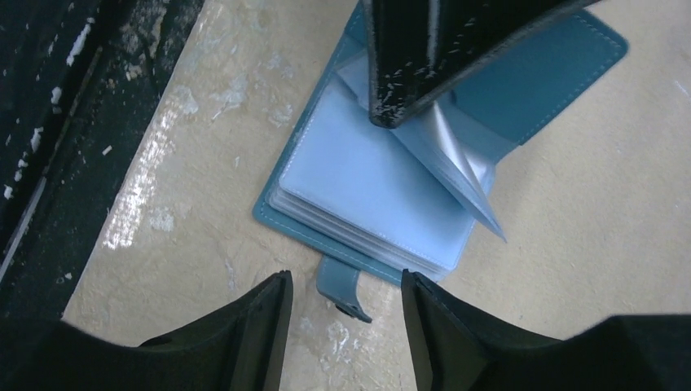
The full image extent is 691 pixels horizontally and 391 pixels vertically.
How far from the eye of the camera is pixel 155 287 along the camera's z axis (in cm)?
16.9

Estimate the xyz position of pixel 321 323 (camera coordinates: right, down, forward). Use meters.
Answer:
(-0.016, 0.066, 0.186)

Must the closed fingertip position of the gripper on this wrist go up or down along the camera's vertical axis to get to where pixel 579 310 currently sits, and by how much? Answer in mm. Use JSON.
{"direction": "down", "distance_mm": 33}

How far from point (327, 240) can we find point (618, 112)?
0.621ft

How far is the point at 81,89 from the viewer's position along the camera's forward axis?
6.54 inches

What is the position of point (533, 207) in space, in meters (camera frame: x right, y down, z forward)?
(0.105, 0.005, 0.204)

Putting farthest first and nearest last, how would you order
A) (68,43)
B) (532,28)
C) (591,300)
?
(591,300), (68,43), (532,28)

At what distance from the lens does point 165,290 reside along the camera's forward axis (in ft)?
0.56

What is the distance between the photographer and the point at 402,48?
0.419 feet

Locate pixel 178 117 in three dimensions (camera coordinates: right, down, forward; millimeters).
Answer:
(-82, -38, 165)

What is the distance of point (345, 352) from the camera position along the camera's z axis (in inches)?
7.49

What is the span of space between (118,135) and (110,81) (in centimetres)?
2.7

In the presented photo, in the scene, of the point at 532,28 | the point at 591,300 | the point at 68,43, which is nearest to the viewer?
the point at 532,28

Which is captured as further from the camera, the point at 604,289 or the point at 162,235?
the point at 604,289

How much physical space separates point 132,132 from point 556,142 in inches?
9.13

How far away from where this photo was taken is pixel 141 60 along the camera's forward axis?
176 mm

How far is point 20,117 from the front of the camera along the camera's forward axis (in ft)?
0.49

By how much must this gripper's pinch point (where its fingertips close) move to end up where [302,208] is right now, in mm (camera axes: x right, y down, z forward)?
(-20, -32, 17)

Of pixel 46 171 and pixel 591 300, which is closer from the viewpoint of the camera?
pixel 46 171

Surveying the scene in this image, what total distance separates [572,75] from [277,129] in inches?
5.23

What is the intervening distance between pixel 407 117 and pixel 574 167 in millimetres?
126

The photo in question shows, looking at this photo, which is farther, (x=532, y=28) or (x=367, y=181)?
(x=367, y=181)

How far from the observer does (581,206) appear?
0.690 feet

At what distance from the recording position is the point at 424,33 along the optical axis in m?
0.12

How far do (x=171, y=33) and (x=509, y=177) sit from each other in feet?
0.64

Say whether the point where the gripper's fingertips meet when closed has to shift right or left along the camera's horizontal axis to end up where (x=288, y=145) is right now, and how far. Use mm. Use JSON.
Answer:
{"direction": "left", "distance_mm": 28}

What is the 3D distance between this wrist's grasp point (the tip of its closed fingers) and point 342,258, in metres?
0.04
